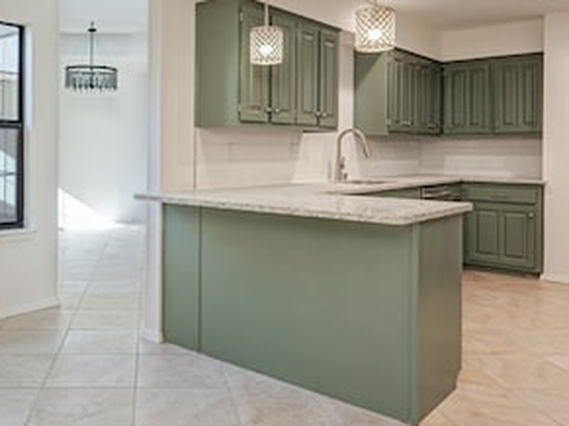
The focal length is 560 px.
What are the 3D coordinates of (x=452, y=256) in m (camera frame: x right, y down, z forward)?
(0.81, 0.20, 3.13)

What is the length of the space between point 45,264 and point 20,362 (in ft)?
3.96

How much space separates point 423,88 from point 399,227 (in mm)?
3889

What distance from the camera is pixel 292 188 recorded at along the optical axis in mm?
4268

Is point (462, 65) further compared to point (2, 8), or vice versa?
point (462, 65)

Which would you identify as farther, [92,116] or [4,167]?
[92,116]

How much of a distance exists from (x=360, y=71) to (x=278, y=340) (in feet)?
10.4

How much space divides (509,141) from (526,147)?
0.18 metres

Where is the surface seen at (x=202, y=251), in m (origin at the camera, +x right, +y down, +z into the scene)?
(-0.51, 0.23, 3.43)

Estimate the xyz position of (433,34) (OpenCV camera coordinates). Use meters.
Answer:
(1.56, -1.97, 6.40)

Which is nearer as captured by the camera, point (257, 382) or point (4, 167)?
point (257, 382)

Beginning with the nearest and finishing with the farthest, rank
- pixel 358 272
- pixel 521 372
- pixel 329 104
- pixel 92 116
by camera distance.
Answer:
pixel 358 272
pixel 521 372
pixel 329 104
pixel 92 116

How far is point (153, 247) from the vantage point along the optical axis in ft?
12.0

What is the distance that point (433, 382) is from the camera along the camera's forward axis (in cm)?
294

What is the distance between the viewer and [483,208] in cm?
632

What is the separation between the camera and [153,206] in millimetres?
3565

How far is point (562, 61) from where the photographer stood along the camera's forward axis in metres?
5.87

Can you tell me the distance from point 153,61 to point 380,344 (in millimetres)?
2132

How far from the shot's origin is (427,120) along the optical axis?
6.38m

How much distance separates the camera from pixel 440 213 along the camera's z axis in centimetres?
287

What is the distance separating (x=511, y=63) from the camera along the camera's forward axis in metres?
6.30

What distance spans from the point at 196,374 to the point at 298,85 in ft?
7.15

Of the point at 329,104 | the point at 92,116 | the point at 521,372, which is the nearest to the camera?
the point at 521,372
